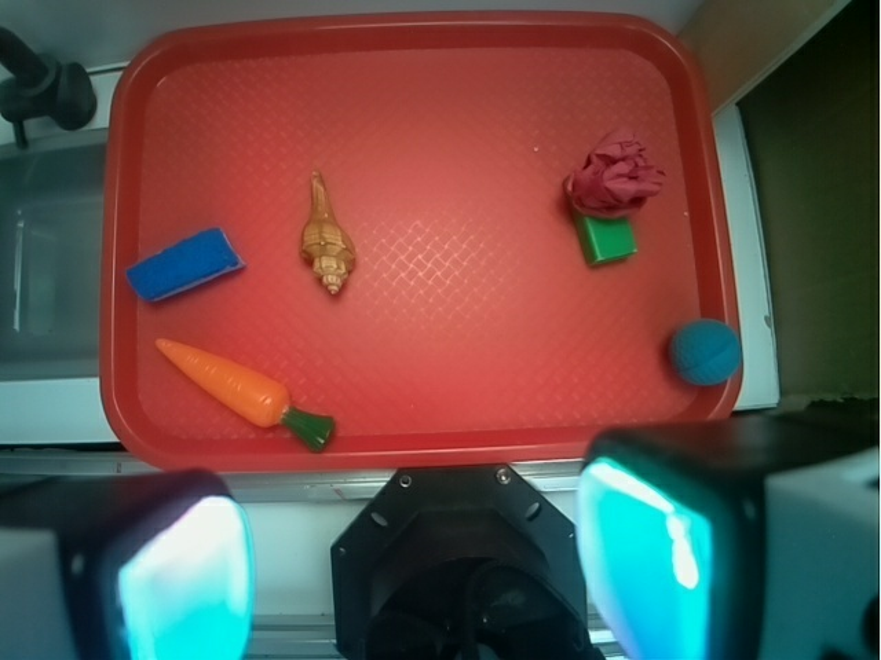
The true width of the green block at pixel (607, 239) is 3.3 centimeters.
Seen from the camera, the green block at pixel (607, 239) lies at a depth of 28.3 centimeters.
